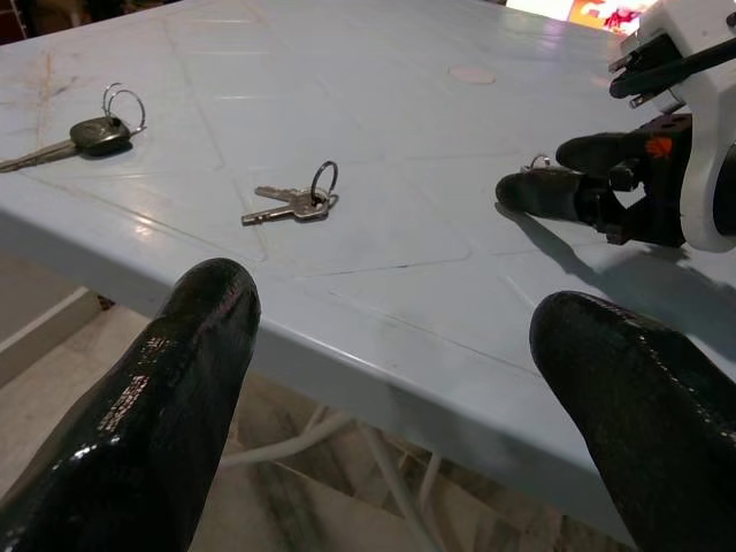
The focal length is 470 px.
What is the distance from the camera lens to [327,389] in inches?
8.50

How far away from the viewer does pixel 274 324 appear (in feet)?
0.698

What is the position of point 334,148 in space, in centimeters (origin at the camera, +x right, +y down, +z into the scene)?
(-2.6, -8.7, 33.7)

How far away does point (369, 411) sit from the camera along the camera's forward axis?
0.211 meters

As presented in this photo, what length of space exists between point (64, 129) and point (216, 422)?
329mm

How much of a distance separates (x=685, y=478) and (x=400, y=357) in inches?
5.78

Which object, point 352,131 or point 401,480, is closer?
point 352,131

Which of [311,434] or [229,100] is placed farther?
[311,434]

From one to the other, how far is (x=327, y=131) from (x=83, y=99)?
190 millimetres

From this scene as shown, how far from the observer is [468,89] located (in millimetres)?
455

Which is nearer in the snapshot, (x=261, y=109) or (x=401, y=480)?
(x=261, y=109)

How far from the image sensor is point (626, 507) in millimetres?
74

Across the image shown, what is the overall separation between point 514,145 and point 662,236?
166mm

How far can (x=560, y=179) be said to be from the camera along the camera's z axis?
0.256m

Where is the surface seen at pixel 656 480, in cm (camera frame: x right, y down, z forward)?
(4.2, 3.1, 6.8)

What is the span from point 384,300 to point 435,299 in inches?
1.02

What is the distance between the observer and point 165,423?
6.0 cm

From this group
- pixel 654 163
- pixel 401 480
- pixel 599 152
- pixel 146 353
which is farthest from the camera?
pixel 401 480

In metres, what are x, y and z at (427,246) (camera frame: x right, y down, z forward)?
(0.032, -0.013, 0.265)

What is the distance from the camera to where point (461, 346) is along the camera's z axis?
0.700 feet

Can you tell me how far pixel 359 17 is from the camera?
60.3cm

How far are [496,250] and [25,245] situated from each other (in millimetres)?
270

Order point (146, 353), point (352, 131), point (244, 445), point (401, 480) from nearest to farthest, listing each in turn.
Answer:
point (146, 353)
point (352, 131)
point (401, 480)
point (244, 445)
